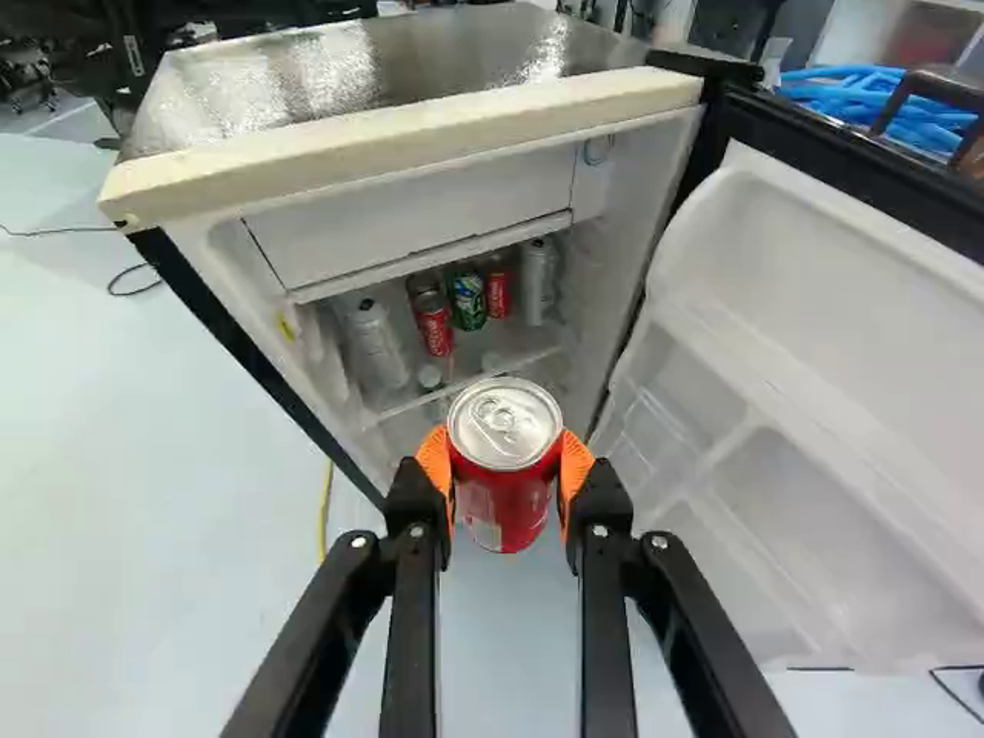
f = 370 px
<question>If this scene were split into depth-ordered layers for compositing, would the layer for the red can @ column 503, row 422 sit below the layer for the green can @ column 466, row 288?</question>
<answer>No</answer>
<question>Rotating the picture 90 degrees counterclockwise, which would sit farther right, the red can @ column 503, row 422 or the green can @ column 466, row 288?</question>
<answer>The red can</answer>
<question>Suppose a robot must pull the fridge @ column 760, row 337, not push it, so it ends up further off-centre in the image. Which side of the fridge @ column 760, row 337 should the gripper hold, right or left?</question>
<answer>Right</answer>
